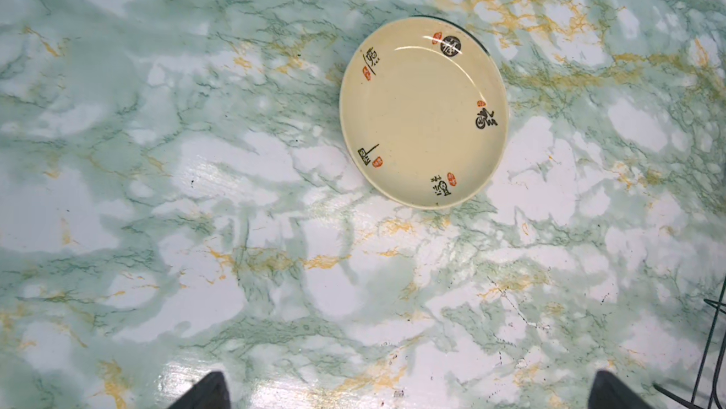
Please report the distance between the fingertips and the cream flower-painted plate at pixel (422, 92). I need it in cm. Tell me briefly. Close to 26.4 cm.
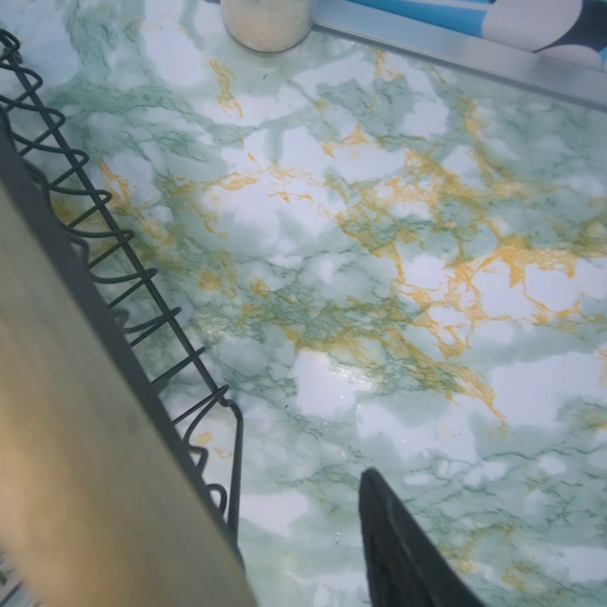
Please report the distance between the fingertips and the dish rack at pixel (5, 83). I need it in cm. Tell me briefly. Close to 28.6 cm.
